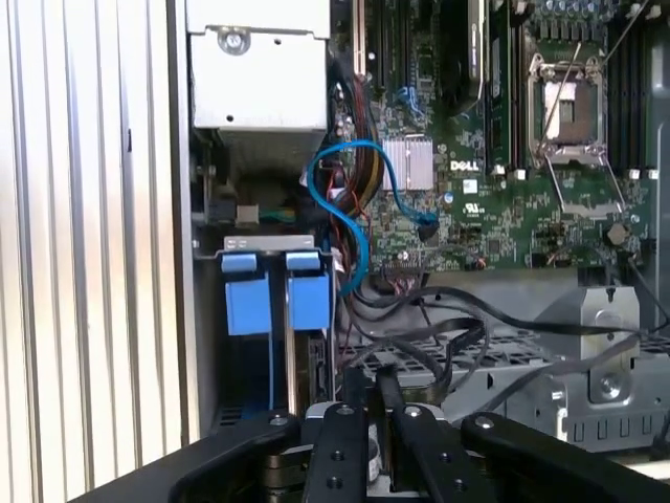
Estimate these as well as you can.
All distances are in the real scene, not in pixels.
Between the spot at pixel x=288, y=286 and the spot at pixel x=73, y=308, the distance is 9 in.
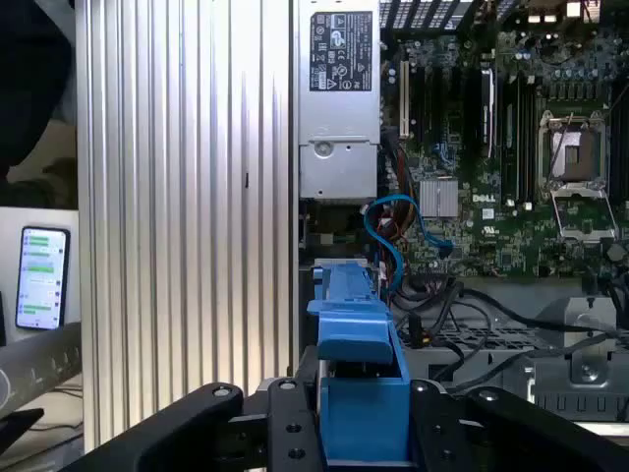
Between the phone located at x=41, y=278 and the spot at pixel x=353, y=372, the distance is 25 in.
